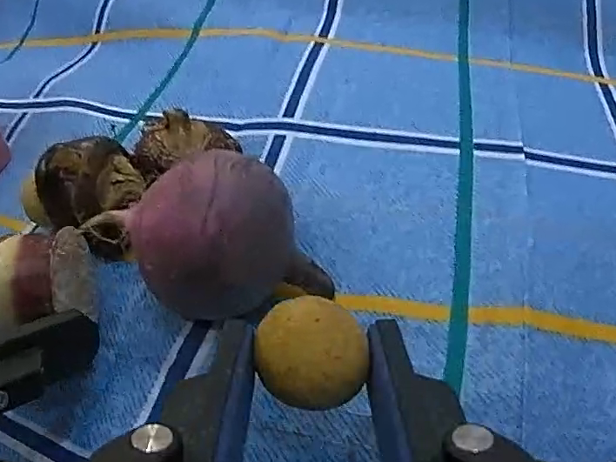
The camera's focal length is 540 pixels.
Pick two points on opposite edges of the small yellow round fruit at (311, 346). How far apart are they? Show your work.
Real size: about 2.5 cm
Endpoints: (311, 296), (311, 409)
Size in pixels = 409 - 296 = 113 px
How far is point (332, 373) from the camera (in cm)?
10.6
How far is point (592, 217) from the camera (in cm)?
17.7
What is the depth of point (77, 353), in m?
0.131
